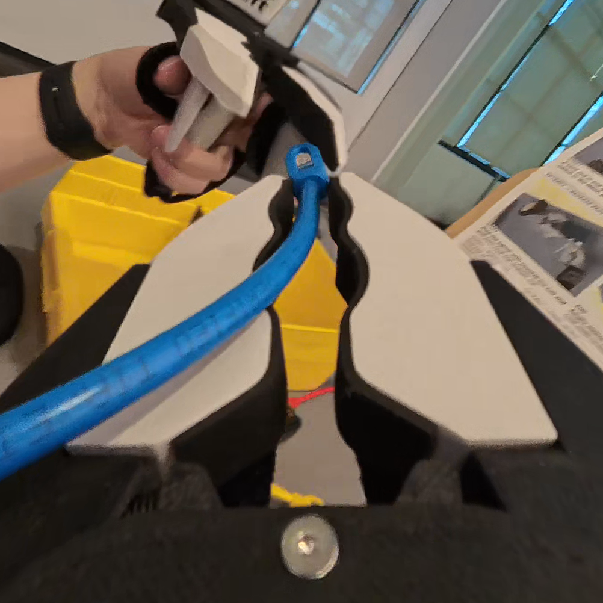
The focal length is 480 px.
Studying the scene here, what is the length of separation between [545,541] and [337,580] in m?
0.02

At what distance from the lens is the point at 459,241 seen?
1.843 feet

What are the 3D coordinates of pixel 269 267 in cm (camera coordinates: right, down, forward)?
(-0.6, -0.7, 9.1)

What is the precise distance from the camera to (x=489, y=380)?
0.246ft

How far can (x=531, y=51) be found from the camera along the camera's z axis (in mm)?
3974

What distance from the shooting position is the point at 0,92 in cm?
28.3

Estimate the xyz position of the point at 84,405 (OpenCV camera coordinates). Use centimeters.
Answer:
(-2.5, 1.1, 6.0)

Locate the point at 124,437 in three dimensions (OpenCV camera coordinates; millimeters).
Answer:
(-23, 17, 70)

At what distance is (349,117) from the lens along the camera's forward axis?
3577 millimetres

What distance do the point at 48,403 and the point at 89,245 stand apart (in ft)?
1.65

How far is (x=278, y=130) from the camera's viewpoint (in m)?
0.24

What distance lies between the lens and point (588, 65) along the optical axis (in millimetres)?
4422

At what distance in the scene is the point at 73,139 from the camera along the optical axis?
293mm

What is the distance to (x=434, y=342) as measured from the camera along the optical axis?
0.08 metres
